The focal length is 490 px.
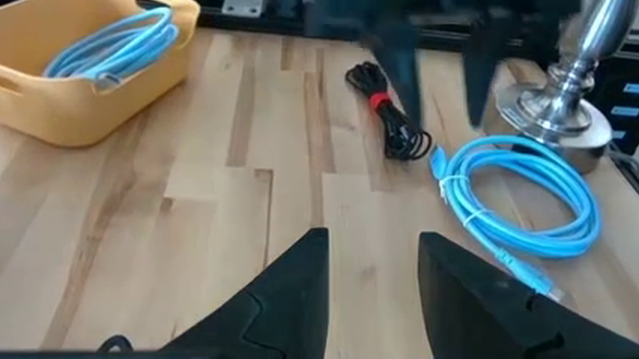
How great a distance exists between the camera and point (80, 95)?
39.2 centimetres

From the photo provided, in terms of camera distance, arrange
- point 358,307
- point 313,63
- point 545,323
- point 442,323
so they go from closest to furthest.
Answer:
point 545,323 → point 442,323 → point 358,307 → point 313,63

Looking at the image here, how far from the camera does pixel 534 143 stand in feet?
1.457

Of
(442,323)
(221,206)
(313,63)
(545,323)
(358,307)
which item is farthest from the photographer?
(313,63)

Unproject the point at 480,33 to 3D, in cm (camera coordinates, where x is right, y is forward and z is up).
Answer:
(11.1, 33.1, 10.1)

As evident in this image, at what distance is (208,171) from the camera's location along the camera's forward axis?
421 millimetres

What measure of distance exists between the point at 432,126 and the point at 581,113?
0.141 metres

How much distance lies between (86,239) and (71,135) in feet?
0.363

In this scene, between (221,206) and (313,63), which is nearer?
(221,206)

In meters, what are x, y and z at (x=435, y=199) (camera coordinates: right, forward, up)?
(0.101, 0.423, -0.017)

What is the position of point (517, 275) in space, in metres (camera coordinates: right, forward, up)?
(0.150, 0.364, -0.072)

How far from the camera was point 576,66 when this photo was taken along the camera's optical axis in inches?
15.93

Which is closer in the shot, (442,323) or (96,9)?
(442,323)

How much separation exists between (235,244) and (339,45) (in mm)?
346

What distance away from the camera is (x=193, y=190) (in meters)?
0.403

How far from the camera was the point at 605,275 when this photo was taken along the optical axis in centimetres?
37.3

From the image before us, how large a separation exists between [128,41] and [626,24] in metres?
0.416

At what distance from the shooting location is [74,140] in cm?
42.1

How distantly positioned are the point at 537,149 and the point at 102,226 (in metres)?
0.376

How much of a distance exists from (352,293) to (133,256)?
157 millimetres

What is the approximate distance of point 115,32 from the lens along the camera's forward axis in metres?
0.485

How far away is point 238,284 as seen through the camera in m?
0.339

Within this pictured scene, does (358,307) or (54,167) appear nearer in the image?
(358,307)
